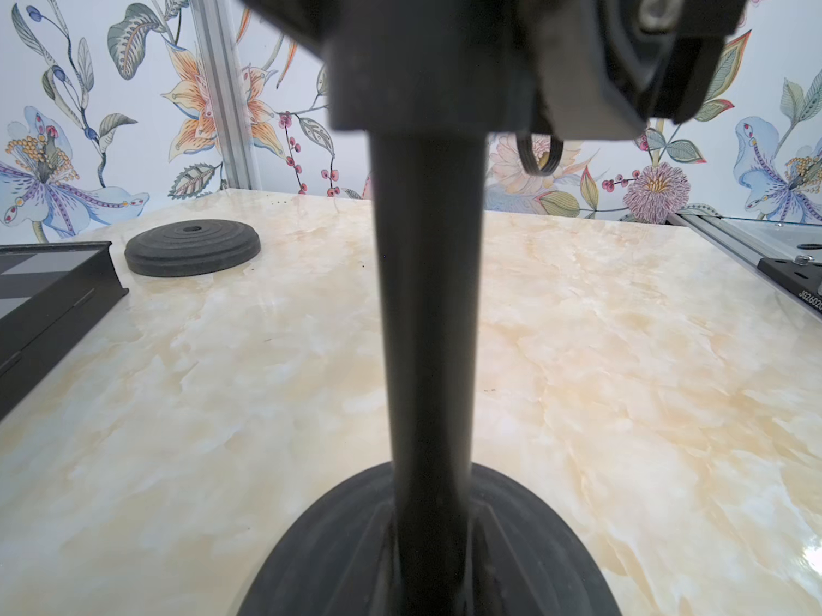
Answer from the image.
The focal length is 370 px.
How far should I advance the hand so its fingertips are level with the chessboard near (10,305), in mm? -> Approximately 111 mm
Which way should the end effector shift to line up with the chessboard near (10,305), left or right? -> Left
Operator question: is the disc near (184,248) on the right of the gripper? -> Nope
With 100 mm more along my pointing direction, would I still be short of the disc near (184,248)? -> Yep
